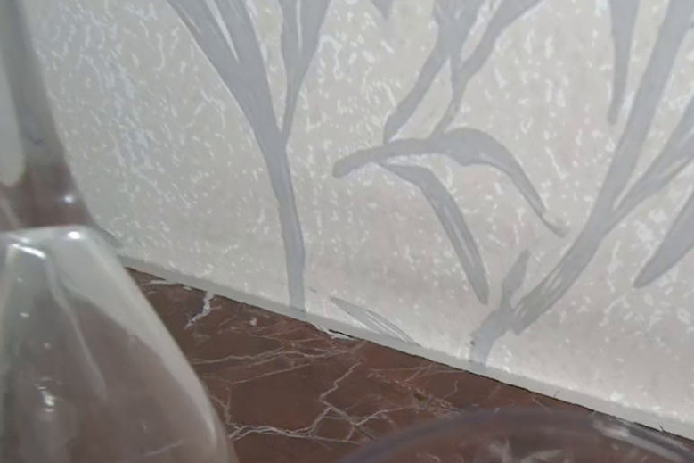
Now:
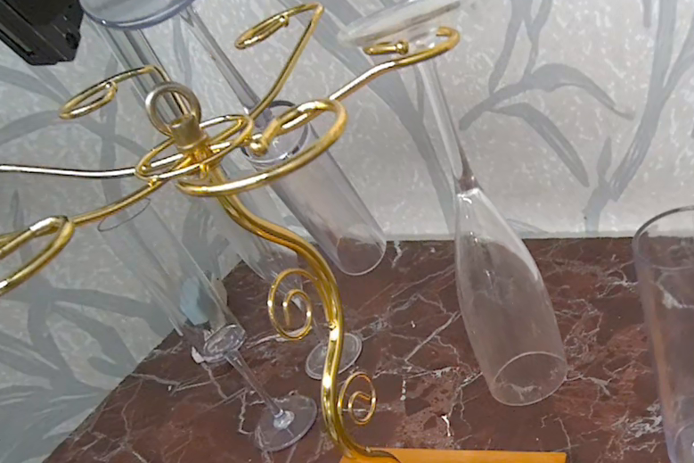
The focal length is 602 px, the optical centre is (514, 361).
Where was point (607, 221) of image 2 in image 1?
[499, 357]
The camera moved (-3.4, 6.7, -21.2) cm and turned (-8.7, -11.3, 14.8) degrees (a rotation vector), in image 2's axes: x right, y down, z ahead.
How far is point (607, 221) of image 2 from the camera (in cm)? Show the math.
In image 1: (499, 357)
Lens distortion: small, but non-square pixels can throw off triangulation
Depth by eye ≈ 75.2 cm
